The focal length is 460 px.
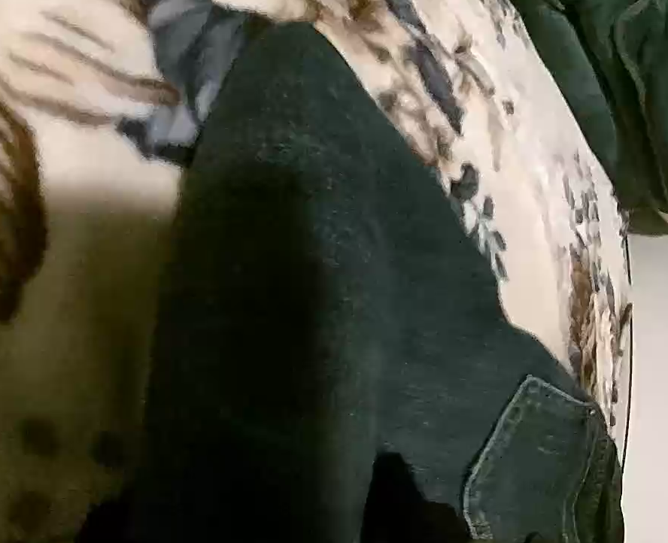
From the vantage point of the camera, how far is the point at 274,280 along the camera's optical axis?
0.311ft

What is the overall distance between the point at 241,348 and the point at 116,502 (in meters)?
0.046

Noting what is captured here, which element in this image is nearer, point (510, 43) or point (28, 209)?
point (28, 209)

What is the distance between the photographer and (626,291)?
2.069 feet

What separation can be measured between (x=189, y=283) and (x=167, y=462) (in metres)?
0.038

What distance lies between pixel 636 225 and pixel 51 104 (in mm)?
970

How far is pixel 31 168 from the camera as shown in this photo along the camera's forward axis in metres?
0.081

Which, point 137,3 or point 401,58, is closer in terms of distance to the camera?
point 137,3

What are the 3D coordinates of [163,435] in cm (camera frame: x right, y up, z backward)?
(-3.3, -3.2, -8.2)

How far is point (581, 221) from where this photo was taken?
445mm

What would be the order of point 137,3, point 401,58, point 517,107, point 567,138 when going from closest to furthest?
point 137,3 → point 401,58 → point 517,107 → point 567,138

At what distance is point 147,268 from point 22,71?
0.058 meters

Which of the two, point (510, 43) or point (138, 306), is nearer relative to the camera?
point (138, 306)

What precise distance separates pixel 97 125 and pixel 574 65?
565mm

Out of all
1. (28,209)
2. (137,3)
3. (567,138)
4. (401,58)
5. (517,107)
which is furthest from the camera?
(567,138)

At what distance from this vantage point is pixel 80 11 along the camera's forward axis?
92 millimetres

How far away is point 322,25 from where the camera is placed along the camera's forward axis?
0.536 feet

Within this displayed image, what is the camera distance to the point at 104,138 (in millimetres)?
95

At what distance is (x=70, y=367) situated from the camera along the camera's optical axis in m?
0.082

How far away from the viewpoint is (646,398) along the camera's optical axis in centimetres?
68.1

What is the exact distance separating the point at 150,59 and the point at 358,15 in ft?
0.385

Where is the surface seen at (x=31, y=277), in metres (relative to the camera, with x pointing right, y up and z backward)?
(-0.061, 0.001, -0.079)

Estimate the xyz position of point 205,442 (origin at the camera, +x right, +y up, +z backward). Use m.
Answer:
(-0.025, -0.033, -0.081)
